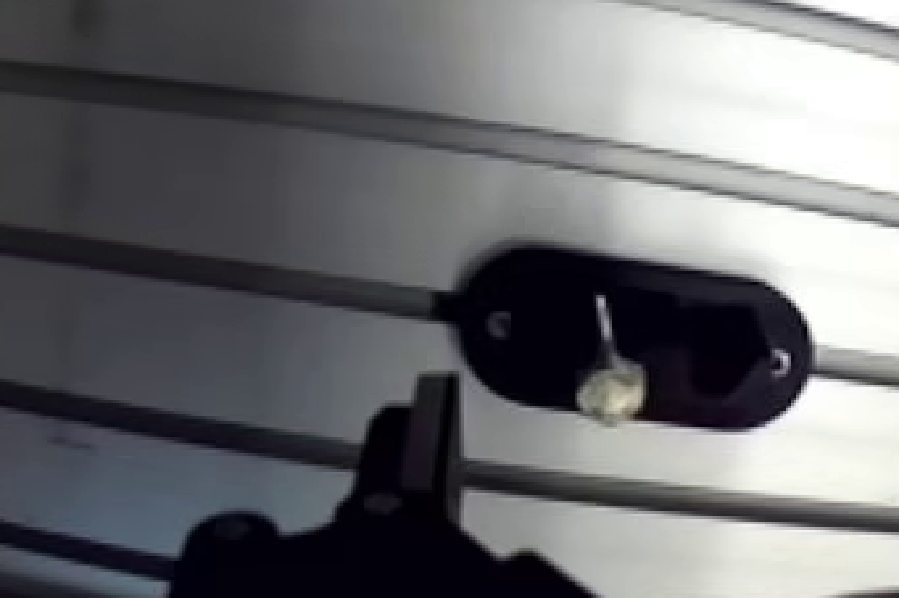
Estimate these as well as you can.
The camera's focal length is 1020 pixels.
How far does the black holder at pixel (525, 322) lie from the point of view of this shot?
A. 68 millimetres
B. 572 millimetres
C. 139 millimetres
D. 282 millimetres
D.
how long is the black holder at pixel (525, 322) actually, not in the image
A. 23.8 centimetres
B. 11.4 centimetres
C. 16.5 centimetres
B.
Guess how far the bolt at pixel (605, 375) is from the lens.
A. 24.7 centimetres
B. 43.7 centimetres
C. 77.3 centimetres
A.
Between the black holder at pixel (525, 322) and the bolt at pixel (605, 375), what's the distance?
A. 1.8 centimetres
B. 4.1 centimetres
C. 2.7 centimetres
B.
